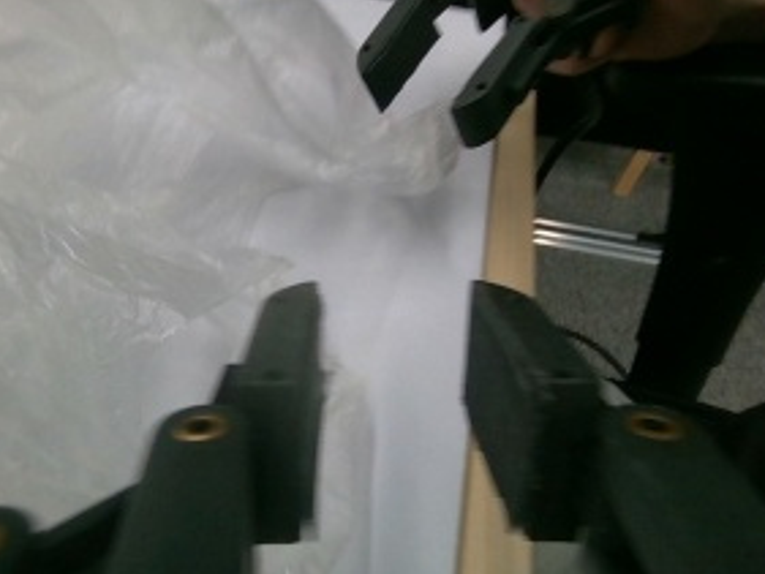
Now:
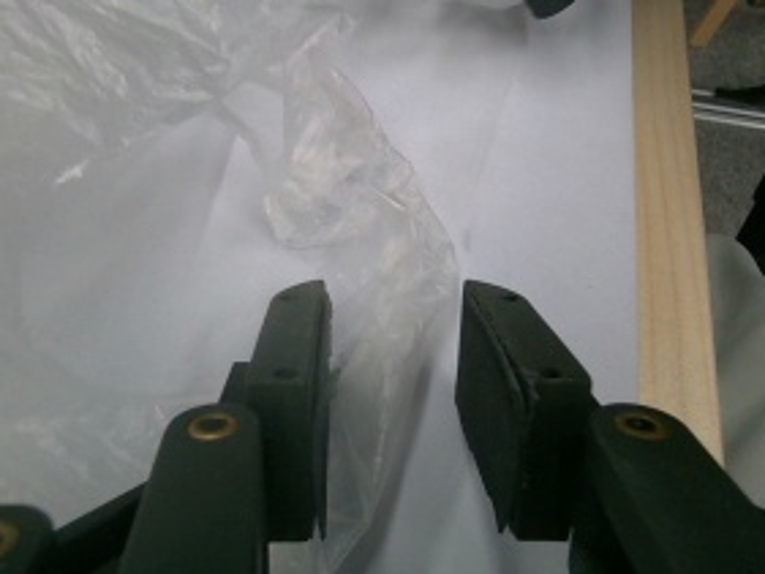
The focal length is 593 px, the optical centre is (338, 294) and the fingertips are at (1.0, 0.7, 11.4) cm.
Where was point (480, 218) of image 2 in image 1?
[376, 374]
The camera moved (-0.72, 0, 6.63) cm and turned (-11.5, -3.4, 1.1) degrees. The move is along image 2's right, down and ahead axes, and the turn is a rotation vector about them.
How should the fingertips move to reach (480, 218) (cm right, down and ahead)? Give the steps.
Same point in image 1: (376, 374)
Lens distortion: small
Without the rotation = (376, 374) rotated by (11.5, 3.4, -1.1) degrees = (412, 253)
Disparity in x = 412 - 480 = -68 px
Pixels from centre = 412 - 338 = 74 px
Depth = (focal length · move right - pixels from centre · move ahead) / disparity = (593 · (-0.72) - 74 · 6.63) / (-68) = (-426.96 - 490.62) / (-68) = -917.58 / (-68) = 13.5 cm
Right of the camera = (x - centre x) · depth / focal length = (480 - 338) · 13.5 / 593 = 3.2 cm
Down from the camera = (y - centre y) · depth / focal length = (218 - 294) · 13.5 / 593 = -1.7 cm
Offset = (right, down, depth) - fingertips = (3.2, -1.7, 13.5) - (1.0, 0.7, 11.4) = (2.2, -2.4, 2.1) cm
Between the fingers? no
